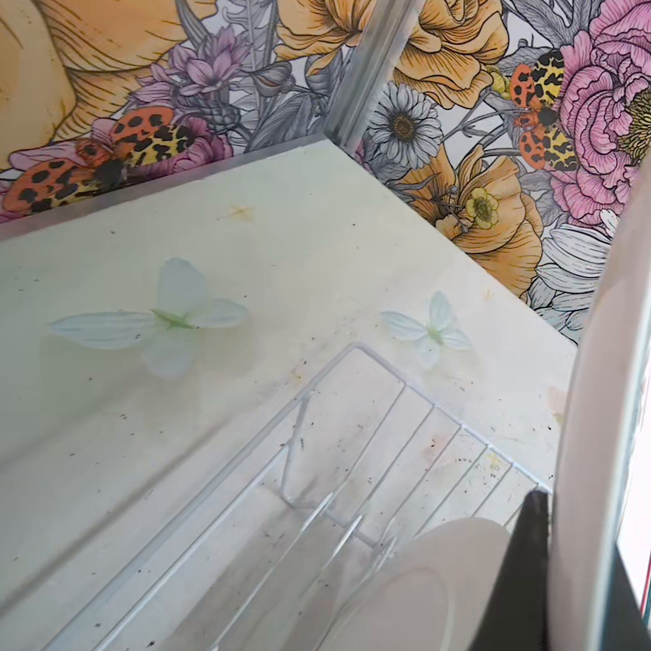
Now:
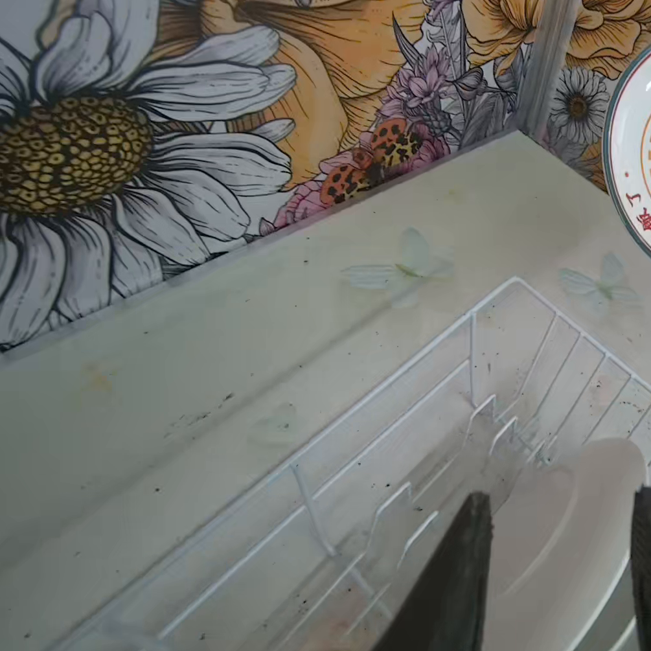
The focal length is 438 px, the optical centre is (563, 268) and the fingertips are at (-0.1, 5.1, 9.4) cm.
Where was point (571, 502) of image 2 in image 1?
[449, 613]
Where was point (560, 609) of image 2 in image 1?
out of view
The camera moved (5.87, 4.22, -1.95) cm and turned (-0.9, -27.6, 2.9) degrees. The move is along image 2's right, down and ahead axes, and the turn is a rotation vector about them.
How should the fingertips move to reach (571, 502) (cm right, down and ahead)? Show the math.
Match in image 1: (449, 613)
Lens distortion: small
Without the rotation = (449, 613) rotated by (0.9, 27.6, -2.9) degrees = (682, 603)
Shift in x = 682 - 571 = 111 px
Pixels from centre = 682 - 563 = 119 px
Depth = (focal length · move right - pixels from centre · move ahead) / shift = (438 · 5.87 - 119 · (-1.95)) / 111 = (2571.06 - (-232.05)) / 111 = 2803.11 / 111 = 25.3 cm
Right of the camera ≈ 0.5 cm
Down from the camera ≈ 12.6 cm
Offset = (right, down, depth) - fingertips = (0.5, 12.6, 25.3) - (-0.1, 5.1, 9.4) = (0.6, 7.5, 15.9) cm
Between the fingers? no
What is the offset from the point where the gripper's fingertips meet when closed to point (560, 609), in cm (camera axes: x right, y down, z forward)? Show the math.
Match in image 1: out of view, so can't triangulate
Estimated depth ≈ 20.2 cm
Right of the camera ≈ -0.1 cm
Down from the camera ≈ 14.8 cm
Offset = (right, down, depth) - fingertips = (-0.1, 14.8, 20.2) - (-0.1, 5.1, 9.4) = (0.0, 9.7, 10.8) cm
Between the fingers? no
